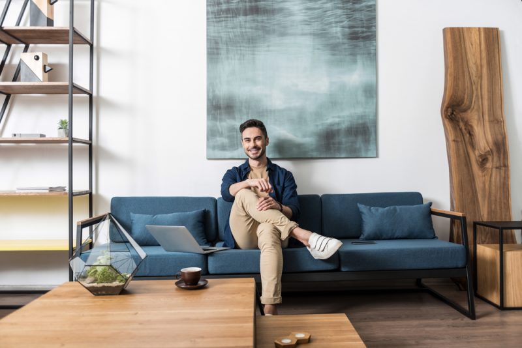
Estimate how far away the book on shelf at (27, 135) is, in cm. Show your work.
Opposite edges: (12, 135), (46, 135)
Physical span ≈ 25.2 cm
Span in the image = 46 - 12 = 34 px
Focal length ≈ 420 px
Depth = focal length · physical span / span in the image = 420 · 25.2 / 34 = 311.3 cm
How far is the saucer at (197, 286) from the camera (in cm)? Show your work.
Opposite edges: (175, 284), (208, 284)
Physical span ≈ 14.7 cm
Span in the image = 208 - 175 = 33 px
Depth = focal length · physical span / span in the image = 420 · 14.7 / 33 = 187.1 cm
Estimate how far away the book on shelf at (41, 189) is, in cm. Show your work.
Opposite edges: (15, 189), (66, 189)
Physical span ≈ 37.0 cm
Span in the image = 66 - 15 = 51 px
Depth = focal length · physical span / span in the image = 420 · 37.0 / 51 = 304.7 cm
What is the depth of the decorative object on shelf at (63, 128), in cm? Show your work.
Opposite edges: (63, 118), (63, 137)
Physical span ≈ 14.1 cm
Span in the image = 137 - 118 = 19 px
Depth = focal length · physical span / span in the image = 420 · 14.1 / 19 = 311.7 cm
